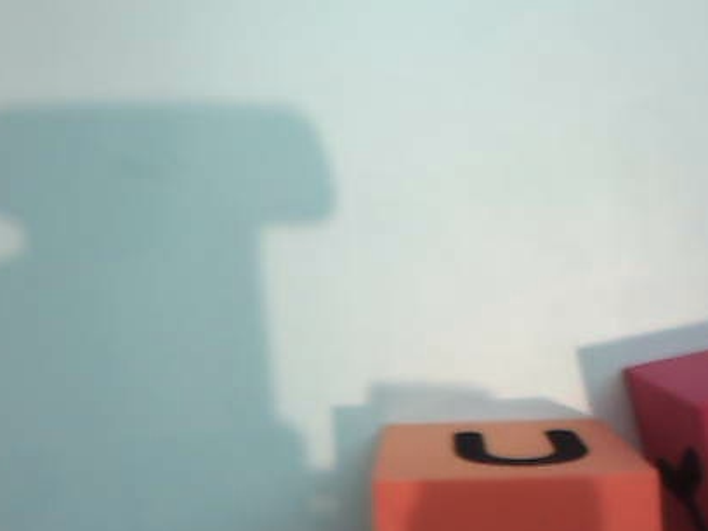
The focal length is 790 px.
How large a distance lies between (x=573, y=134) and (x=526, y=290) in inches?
1.53

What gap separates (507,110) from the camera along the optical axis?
0.618 feet

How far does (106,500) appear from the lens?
0.654 feet

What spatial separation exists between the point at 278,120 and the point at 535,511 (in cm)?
10.9

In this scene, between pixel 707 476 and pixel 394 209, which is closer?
pixel 707 476

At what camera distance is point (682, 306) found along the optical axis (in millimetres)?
185

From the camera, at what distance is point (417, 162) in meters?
0.19

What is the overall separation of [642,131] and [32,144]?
14.9cm

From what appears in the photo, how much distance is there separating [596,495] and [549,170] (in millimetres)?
81

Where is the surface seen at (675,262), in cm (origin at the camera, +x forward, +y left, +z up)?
(18.5, -7.7, 0.1)

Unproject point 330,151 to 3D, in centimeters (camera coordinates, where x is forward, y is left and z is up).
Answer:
(19.3, 0.6, 2.8)

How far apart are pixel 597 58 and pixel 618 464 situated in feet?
0.32

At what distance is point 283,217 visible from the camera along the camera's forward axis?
0.19m

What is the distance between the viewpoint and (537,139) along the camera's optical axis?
0.19m

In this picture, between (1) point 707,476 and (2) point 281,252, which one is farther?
(2) point 281,252

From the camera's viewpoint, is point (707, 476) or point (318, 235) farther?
point (318, 235)

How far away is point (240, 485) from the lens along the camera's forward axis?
196 mm

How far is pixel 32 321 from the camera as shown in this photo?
0.20m

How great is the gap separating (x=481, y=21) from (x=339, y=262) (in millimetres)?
67

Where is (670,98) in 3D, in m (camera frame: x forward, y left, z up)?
(0.185, -0.075, 0.040)

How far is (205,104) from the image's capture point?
196 millimetres
